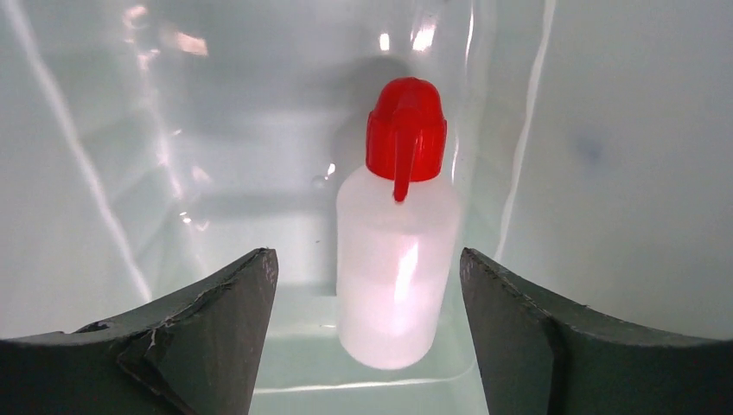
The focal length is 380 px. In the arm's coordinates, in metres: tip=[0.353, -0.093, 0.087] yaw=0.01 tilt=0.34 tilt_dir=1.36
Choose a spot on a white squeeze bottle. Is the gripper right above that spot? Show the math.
White squeeze bottle: pixel (398, 205)
Spot straight below the gripper: (365, 228)
Gap right in the image ≈ 0.015 m
Gap up in the image ≈ 0.009 m
Image right, in the arm's axes = (cos(yaw), sin(yaw)) = (cos(0.01), sin(0.01)) = (1.000, 0.010)
Image up, in the arm's axes = (-sin(yaw), cos(yaw)) = (-0.010, 1.000)
Move = gap right × image right + gap up × image up = 0.015 × (1.000, 0.010) + 0.009 × (-0.010, 1.000) = (0.015, 0.009) m
New position = tip + move = (0.353, -0.093) + (0.015, 0.009) = (0.368, -0.084) m
Length of the move = √(0.015² + 0.009²) = 0.017 m
Lined up (within 0.02 m)? 0.017 < 0.02, so yes
